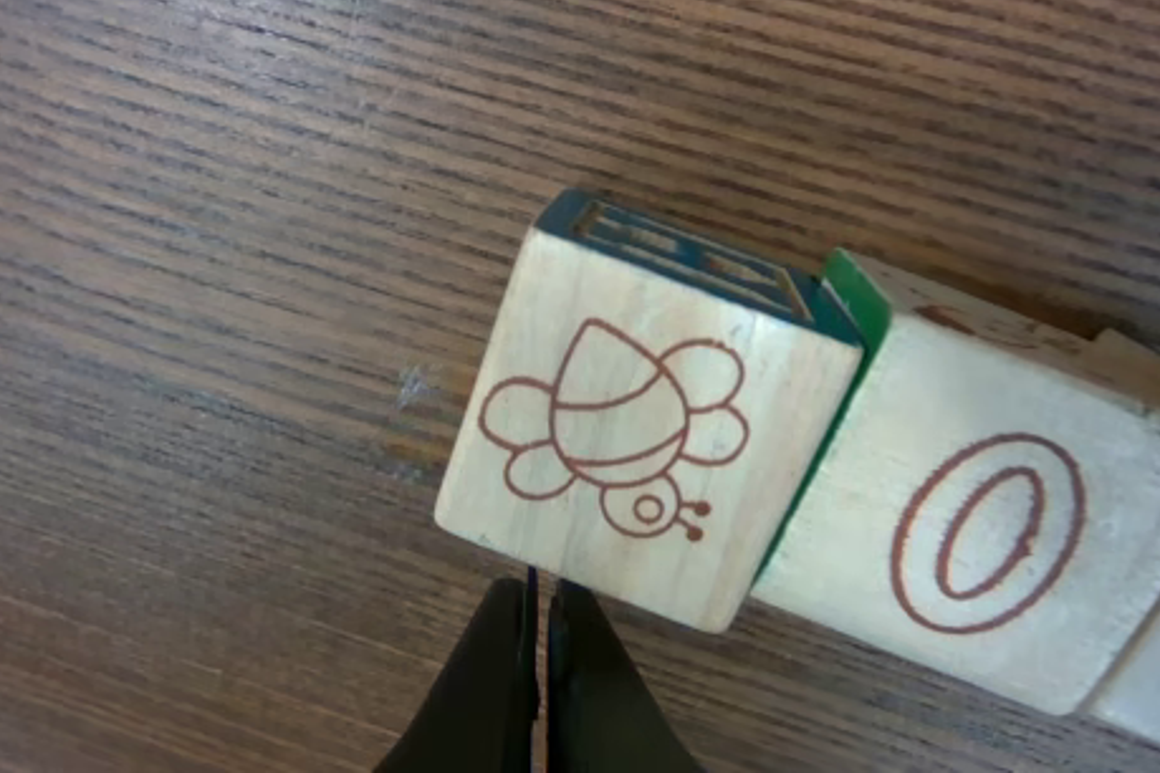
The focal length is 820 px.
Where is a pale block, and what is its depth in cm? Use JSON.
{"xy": [676, 354], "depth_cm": 6.8}
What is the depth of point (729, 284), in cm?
7.3
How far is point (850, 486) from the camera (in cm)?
6.9
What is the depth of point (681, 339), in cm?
6.8
